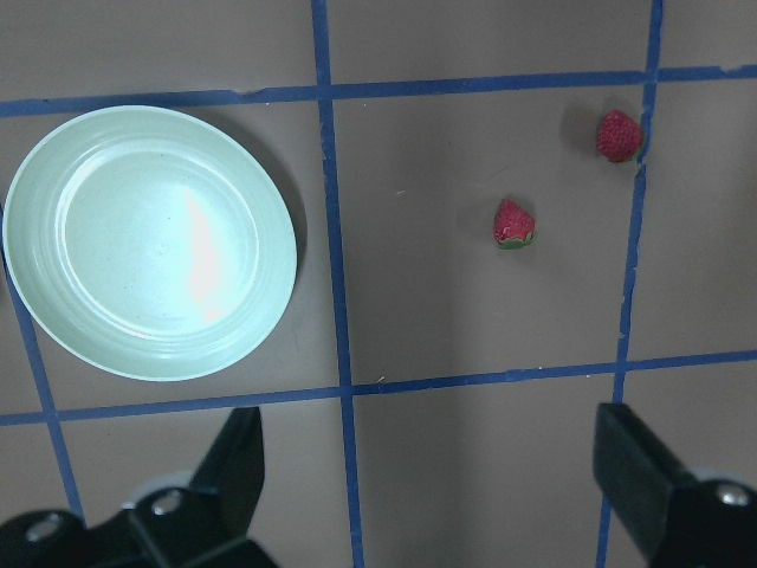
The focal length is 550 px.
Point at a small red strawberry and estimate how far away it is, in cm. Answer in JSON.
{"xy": [619, 136], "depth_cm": 39.2}
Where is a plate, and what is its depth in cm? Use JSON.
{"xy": [148, 236], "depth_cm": 40.5}
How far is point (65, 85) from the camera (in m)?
0.37
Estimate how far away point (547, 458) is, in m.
0.51
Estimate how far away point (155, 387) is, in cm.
44.9
